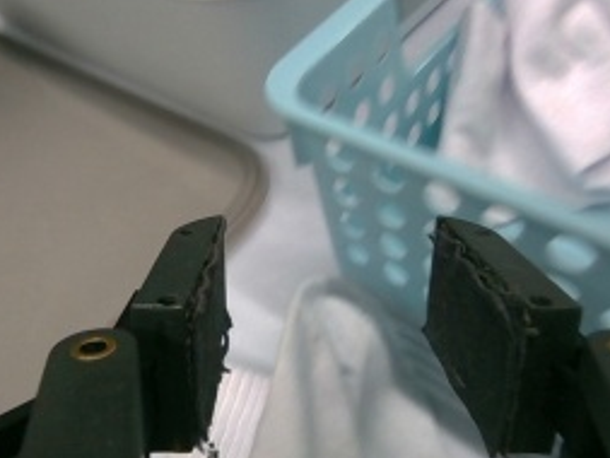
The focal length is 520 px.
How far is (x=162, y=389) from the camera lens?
7.2 cm

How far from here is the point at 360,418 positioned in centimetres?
16.3

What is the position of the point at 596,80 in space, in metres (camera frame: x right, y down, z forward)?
(0.105, -0.054, 0.192)

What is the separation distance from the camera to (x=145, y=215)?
229mm

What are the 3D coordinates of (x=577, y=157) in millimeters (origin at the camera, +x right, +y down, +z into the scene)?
(93, -24, 183)

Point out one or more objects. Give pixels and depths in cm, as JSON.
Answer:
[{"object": "blue basket", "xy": [341, 90], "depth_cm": 15.9}, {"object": "white sock", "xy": [558, 80], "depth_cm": 19.8}]

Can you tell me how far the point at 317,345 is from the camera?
7.04 inches

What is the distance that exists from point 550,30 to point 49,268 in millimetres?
221

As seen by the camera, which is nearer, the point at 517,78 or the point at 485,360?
the point at 485,360

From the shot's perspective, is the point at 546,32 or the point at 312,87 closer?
the point at 312,87

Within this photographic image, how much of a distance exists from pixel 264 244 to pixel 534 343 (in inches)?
5.88

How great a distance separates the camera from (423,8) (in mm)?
180

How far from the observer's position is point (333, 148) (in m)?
0.137

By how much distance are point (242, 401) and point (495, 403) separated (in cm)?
11.1

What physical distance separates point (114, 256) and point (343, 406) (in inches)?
4.52

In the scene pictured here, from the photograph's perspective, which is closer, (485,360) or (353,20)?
(485,360)

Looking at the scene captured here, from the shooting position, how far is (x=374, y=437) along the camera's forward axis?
0.521 feet

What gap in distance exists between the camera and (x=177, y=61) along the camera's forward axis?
0.779ft
